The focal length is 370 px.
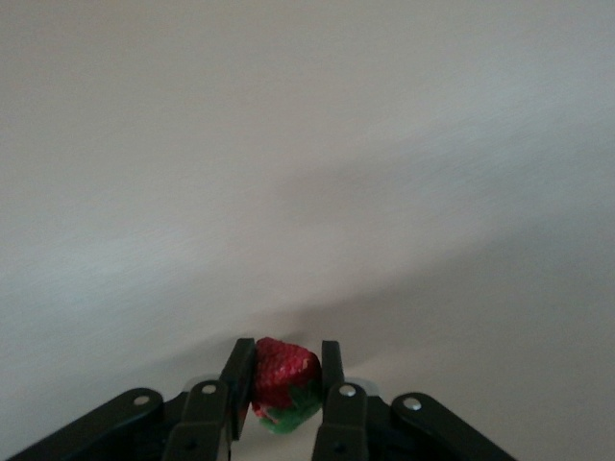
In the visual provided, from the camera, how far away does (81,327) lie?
19.1 centimetres

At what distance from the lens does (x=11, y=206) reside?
0.19 m

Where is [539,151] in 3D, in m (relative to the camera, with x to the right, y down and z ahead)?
(0.120, -0.044, 0.193)

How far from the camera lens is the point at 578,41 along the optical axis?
193 millimetres

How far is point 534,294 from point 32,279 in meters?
0.26

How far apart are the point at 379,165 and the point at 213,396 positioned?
132 millimetres

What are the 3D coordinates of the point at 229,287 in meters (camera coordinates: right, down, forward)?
(-0.042, 0.027, 0.192)

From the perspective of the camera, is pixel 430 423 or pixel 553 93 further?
pixel 553 93

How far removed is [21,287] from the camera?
19.0 centimetres

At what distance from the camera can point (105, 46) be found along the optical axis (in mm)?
187

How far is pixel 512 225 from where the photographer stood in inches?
7.64

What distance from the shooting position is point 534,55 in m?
0.19

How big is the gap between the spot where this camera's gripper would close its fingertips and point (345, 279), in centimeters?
5.6

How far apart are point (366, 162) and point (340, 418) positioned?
5.02 inches

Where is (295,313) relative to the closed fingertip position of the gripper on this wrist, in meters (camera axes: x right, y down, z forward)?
(0.003, -0.021, 0.029)

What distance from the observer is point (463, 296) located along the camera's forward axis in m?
0.19

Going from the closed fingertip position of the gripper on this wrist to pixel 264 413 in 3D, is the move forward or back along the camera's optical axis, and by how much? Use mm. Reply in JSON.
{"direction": "back", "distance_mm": 25}

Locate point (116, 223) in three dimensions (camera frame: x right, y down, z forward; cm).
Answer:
(-9.9, -0.6, 19.0)

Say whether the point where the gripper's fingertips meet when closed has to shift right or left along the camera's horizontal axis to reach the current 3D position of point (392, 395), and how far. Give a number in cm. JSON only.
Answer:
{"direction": "right", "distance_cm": 5.3}

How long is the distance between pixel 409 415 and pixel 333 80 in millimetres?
156

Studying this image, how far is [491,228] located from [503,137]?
47 millimetres

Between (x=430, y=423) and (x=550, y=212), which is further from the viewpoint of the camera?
(x=550, y=212)

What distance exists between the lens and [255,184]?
7.50 inches

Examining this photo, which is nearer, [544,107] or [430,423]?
[430,423]

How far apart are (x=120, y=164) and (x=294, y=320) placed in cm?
11.9
